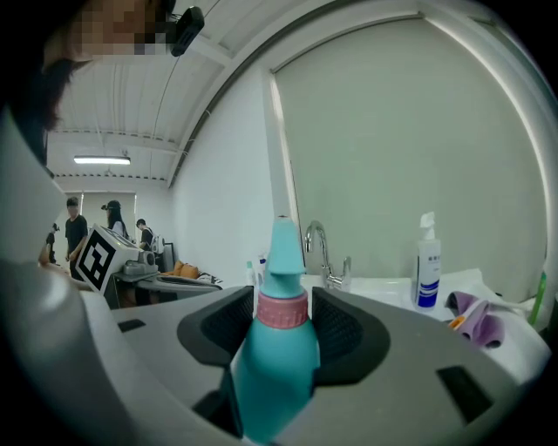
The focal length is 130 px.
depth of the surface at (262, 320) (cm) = 7.3
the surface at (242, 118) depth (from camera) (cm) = 84.9
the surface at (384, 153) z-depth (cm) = 47.0
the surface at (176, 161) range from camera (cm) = 233.9
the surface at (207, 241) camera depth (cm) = 126.7
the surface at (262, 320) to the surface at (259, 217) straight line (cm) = 66.1
